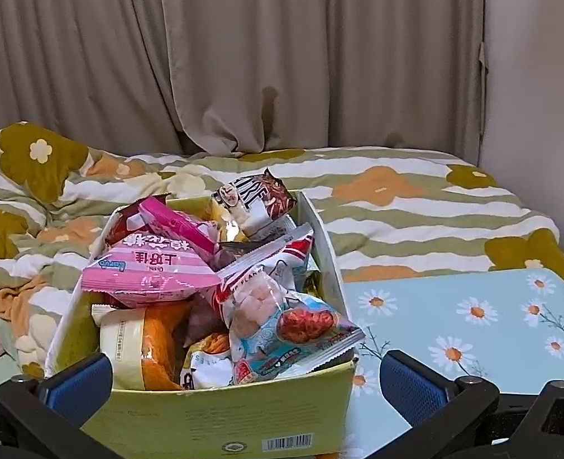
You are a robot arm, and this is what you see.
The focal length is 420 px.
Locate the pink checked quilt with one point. Not in the image.
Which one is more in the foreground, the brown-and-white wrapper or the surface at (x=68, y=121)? The brown-and-white wrapper.
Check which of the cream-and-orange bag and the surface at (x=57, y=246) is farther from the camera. The surface at (x=57, y=246).
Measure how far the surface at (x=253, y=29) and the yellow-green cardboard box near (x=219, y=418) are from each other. 52 inches.
